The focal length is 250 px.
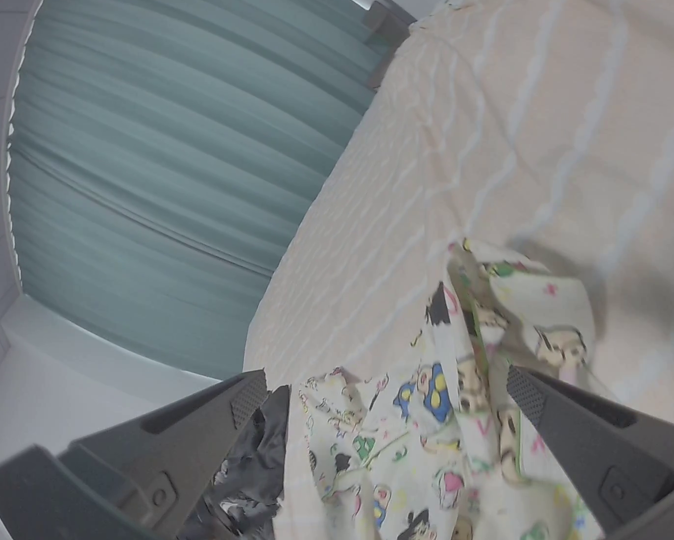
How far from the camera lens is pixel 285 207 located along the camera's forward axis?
158.4cm

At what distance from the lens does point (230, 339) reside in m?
2.231

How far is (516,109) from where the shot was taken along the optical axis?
0.193m

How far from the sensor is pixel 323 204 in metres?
1.014

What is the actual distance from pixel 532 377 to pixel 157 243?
2061mm

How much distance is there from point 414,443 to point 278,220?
155.7 centimetres

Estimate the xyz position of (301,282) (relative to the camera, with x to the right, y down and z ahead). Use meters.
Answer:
(-0.119, 0.044, 0.871)

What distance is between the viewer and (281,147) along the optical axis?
1363mm

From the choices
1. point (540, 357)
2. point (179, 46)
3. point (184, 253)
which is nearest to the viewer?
point (540, 357)

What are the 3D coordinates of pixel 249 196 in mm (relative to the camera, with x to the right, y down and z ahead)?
(-553, -442, 1515)

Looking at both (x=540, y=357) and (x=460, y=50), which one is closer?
(x=540, y=357)

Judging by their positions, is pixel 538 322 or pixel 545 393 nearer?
pixel 545 393

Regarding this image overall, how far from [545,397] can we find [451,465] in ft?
0.592

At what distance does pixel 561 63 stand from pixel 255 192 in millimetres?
1570

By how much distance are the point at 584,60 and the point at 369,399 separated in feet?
1.482

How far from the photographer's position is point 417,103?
422mm

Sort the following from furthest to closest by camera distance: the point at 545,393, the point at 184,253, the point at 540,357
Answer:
the point at 184,253, the point at 540,357, the point at 545,393

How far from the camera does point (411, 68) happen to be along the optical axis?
1.369 feet

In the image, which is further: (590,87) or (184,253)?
(184,253)

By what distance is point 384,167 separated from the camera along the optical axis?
568mm

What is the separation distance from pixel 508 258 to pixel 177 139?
1.697 meters

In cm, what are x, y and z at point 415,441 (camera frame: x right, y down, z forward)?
(7.6, 18.2, 23.2)

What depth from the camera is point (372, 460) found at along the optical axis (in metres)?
0.264
